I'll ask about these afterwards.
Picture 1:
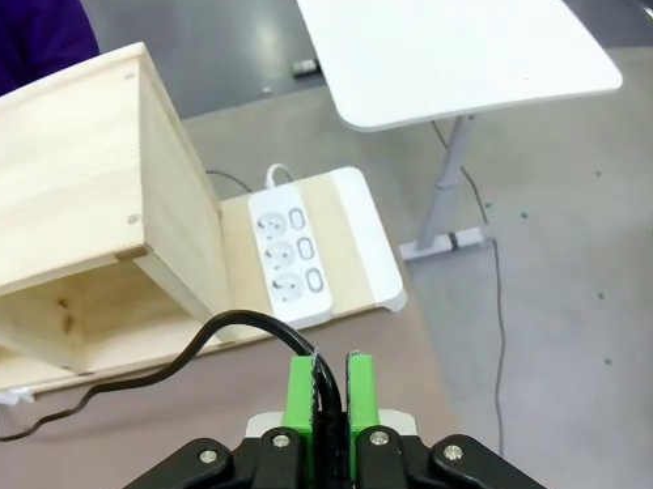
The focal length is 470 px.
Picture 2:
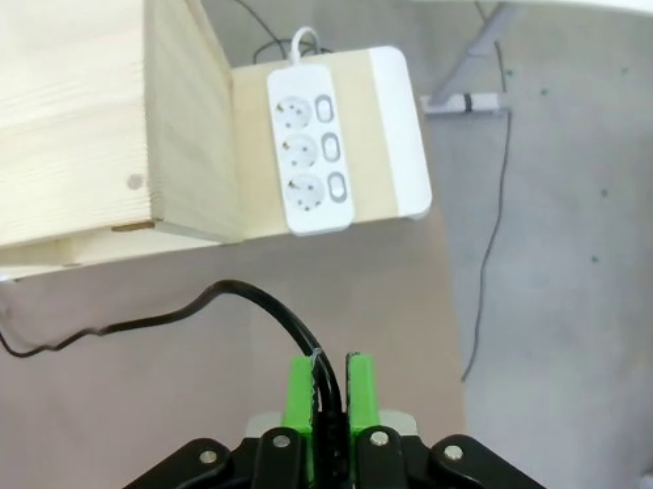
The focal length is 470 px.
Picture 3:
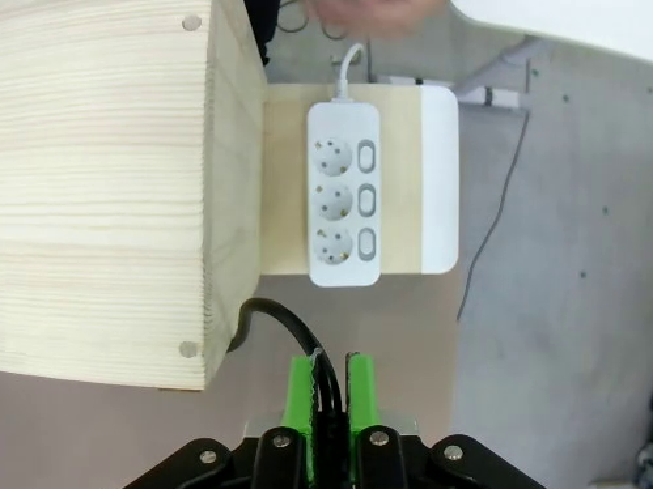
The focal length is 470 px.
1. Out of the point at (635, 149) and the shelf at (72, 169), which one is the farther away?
The point at (635, 149).
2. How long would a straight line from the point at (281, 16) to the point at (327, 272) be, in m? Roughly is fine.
1.2m.
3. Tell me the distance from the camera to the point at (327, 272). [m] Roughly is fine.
0.4m.
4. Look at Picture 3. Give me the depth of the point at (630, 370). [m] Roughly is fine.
1.6m.
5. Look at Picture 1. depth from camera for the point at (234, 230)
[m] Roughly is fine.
0.6m.
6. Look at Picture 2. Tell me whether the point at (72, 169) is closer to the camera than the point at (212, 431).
Yes.
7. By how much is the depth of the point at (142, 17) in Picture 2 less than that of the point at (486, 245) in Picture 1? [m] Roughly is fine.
1.4m.
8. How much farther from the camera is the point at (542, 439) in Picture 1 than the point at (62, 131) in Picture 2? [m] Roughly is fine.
1.1m.
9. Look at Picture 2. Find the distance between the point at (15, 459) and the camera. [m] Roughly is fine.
0.5m.
